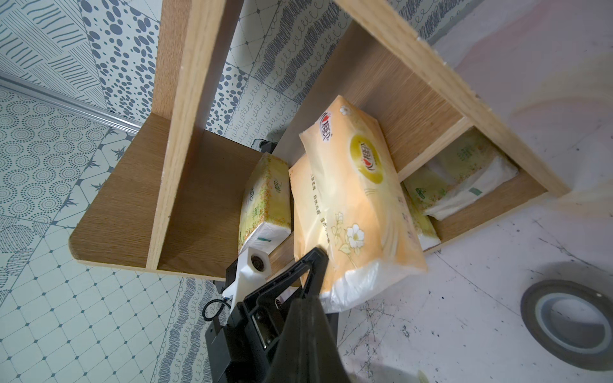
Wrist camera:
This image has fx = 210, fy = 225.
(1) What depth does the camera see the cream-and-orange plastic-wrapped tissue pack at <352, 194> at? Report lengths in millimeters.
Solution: Approximately 154 mm.
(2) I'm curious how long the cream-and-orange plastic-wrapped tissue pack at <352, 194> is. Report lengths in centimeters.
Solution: Approximately 14.7 cm.
